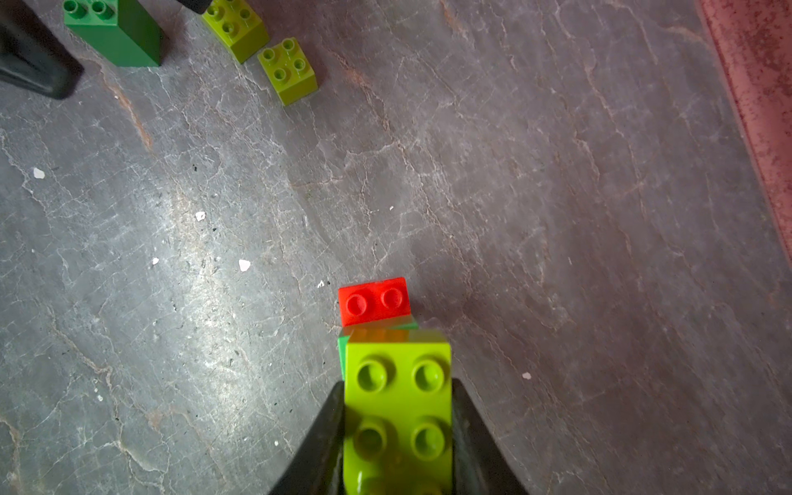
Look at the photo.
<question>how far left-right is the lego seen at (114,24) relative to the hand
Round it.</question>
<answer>left: 18 centimetres</answer>
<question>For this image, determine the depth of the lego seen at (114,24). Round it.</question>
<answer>18 centimetres</answer>
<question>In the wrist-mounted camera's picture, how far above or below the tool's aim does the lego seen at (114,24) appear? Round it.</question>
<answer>up: 12 centimetres</answer>
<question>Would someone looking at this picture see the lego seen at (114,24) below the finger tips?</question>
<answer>no</answer>
